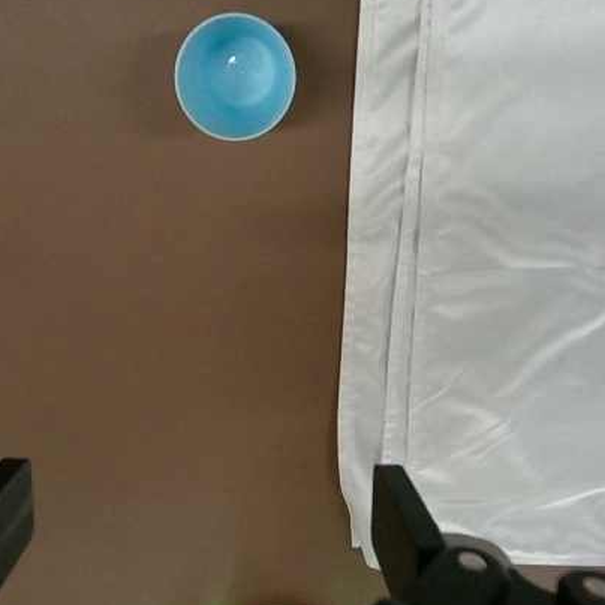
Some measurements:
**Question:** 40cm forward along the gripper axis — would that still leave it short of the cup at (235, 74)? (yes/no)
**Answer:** No

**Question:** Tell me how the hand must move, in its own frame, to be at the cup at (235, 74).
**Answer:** 0.7cm to the right, 18.5cm up, 28.5cm forward

